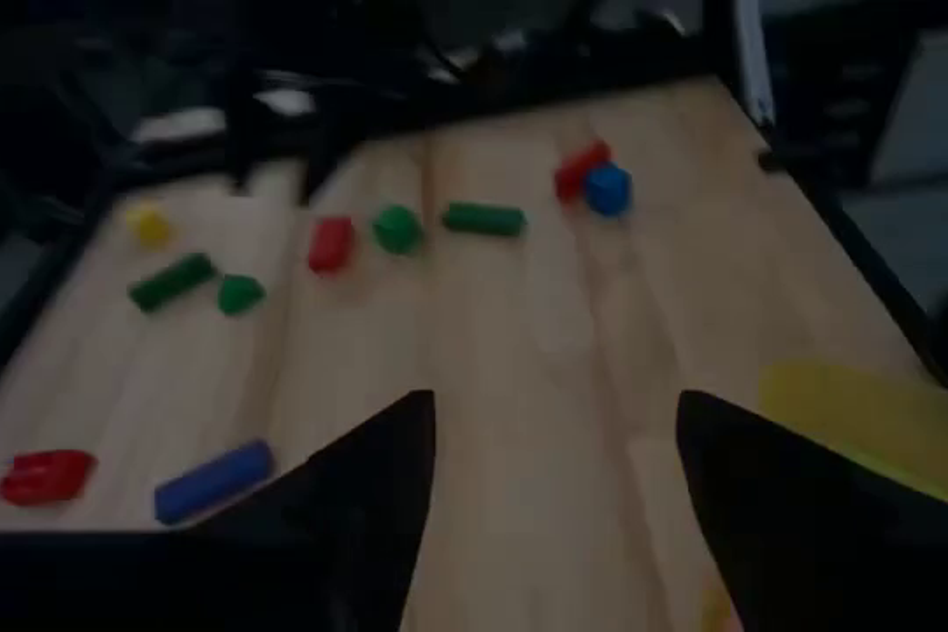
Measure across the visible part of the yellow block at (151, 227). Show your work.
Actual size ≈ 4.6 cm
Opposite edges: (137, 206), (162, 244)
Apparent size = sqrt((162 - 137)^2 + (244 - 206)^2) = 45 px
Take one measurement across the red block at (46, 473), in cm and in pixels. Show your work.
Actual size ≈ 3.6 cm
Opposite edges: (44, 451), (50, 500)
Apparent size = sqrt((50 - 44)^2 + (500 - 451)^2) = 49 px
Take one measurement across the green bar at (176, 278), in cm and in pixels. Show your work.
Actual size ≈ 7.5 cm
Opposite edges: (135, 302), (210, 260)
Apparent size = sqrt((210 - 135)^2 + (302 - 260)^2) = 86 px
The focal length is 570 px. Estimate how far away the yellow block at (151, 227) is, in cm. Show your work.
Depth = focal length * actual size / apparent size = 570 * 4.6 / 45 = 58.3 cm
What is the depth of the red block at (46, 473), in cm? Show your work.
Depth = focal length * actual size / apparent size = 570 * 3.6 / 49 = 41.9 cm
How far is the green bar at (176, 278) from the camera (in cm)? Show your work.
Depth = focal length * actual size / apparent size = 570 * 7.5 / 86 = 49.7 cm
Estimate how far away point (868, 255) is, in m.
0.43
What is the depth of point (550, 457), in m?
0.36
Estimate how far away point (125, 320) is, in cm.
52.7
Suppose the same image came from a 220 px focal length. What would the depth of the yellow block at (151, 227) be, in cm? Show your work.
Depth = focal length * actual size / apparent size = 220 * 4.6 / 45 = 22.5 cm
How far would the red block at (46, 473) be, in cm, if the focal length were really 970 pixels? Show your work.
Depth = focal length * actual size / apparent size = 970 * 3.6 / 49 = 71.3 cm
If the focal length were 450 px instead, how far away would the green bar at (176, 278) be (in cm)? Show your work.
Depth = focal length * actual size / apparent size = 450 * 7.5 / 86 = 39.2 cm
